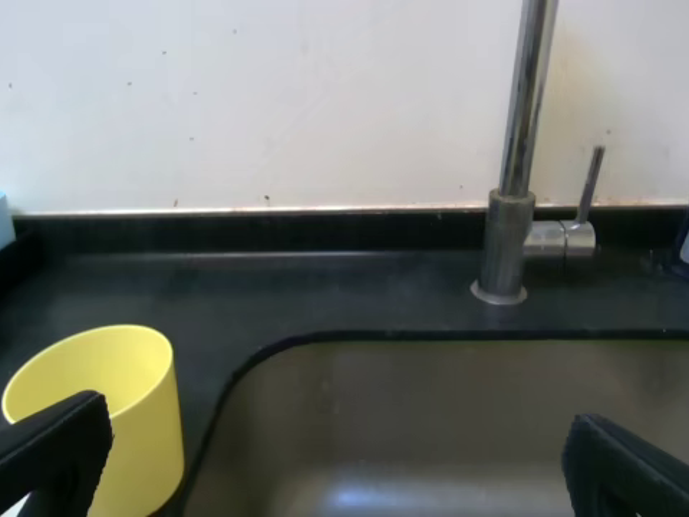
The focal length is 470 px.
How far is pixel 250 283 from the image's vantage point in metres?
0.445

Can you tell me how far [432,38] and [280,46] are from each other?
138 mm

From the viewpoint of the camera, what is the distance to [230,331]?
380 mm

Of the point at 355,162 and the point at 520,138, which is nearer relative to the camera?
the point at 520,138

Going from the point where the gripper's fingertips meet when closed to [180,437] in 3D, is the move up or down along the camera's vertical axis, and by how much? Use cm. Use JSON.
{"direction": "down", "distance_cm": 6.2}

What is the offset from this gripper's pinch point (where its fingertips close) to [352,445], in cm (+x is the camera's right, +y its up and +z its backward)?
(0.7, -10.7, -25.8)

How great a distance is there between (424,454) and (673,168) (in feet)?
1.235

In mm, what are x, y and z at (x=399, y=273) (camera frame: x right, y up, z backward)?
(52, -14, -447)

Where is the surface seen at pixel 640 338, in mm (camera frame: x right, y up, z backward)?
(224, -60, -356)

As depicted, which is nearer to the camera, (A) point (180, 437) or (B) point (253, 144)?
(A) point (180, 437)

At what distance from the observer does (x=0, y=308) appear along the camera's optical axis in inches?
16.69

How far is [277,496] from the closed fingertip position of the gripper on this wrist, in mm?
256

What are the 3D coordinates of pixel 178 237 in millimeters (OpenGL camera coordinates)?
(-176, 22, -496)

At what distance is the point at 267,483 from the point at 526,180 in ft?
0.955

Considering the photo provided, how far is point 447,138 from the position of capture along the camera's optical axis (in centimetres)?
46.2

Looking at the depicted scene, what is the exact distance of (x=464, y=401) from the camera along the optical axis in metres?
0.358

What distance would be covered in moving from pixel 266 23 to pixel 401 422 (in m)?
0.362

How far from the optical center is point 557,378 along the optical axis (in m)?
0.357

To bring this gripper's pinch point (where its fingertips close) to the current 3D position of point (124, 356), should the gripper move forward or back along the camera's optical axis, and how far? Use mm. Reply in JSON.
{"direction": "forward", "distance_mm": 169}

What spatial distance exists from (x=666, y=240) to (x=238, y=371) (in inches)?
17.05

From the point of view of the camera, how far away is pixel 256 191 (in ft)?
1.611

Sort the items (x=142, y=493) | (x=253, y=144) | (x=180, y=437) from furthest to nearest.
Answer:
(x=253, y=144) → (x=180, y=437) → (x=142, y=493)

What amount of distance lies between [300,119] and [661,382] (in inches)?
14.78

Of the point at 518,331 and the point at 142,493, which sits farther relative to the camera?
the point at 518,331

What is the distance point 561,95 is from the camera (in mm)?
445

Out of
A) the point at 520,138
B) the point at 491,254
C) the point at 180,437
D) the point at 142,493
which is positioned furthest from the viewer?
the point at 491,254

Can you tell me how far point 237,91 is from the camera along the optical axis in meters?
0.448
